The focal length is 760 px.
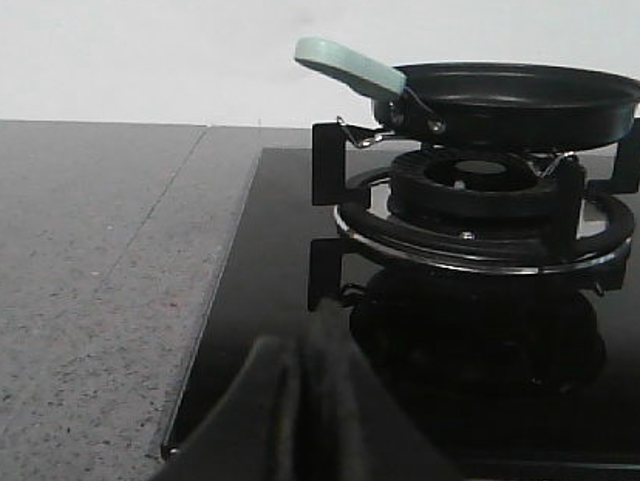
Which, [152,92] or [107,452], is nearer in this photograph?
[107,452]

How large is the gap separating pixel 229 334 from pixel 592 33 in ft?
1.705

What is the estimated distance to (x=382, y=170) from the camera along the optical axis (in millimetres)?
514

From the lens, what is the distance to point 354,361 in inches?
4.37

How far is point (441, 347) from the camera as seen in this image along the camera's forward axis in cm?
32.9

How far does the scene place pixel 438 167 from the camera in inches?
17.55

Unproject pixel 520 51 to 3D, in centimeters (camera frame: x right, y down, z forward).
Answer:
(18.6, -17.6, 70.5)

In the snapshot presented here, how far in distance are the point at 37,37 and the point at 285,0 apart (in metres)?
0.234

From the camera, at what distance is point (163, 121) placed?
2.411 ft

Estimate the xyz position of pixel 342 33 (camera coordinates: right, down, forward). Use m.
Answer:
(0.021, -0.193, 0.701)

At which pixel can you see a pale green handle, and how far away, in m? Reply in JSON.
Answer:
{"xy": [347, 64], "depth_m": 0.359}

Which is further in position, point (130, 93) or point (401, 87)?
point (130, 93)

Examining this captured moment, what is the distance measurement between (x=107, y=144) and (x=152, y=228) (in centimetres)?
22.2

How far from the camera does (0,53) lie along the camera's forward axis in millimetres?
709

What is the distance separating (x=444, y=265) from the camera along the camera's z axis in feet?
1.297

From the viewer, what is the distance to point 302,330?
1.110 ft

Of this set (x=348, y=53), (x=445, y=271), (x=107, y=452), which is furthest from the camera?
(x=445, y=271)

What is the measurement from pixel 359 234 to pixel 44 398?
203mm
